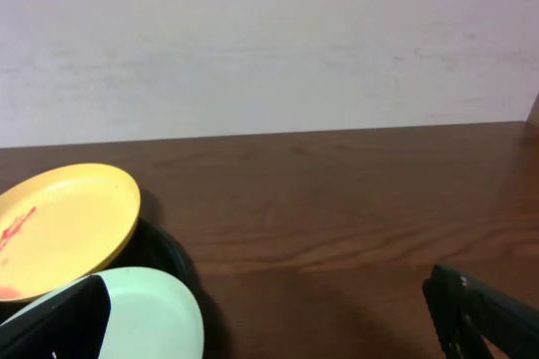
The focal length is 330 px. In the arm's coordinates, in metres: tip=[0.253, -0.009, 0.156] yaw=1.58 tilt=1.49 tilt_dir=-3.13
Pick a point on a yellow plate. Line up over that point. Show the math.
Yellow plate: pixel (47, 234)
Going straight down, the gripper lands: below the image
Error right in the image: about -0.239 m
Error up in the image: about 0.210 m
Image right, in the arm's axes = (cos(yaw), sin(yaw)) = (cos(1.58), sin(1.58)) = (-0.009, 1.000)
Image up, in the arm's axes = (-sin(yaw), cos(yaw)) = (-1.000, -0.009)
Move = error right * image right + error up * image up = -0.239 * (-0.009, 1.000) + 0.210 * (-1.000, -0.009) = (-0.208, -0.241) m
New position = tip + move = (0.253, -0.009) + (-0.208, -0.241) = (0.045, -0.250) m
Distance to move = sqrt((-0.208)^2 + (-0.241)^2) = 0.318 m
Lined up already (within 0.02 m)? 0.318 >= 0.02, so no
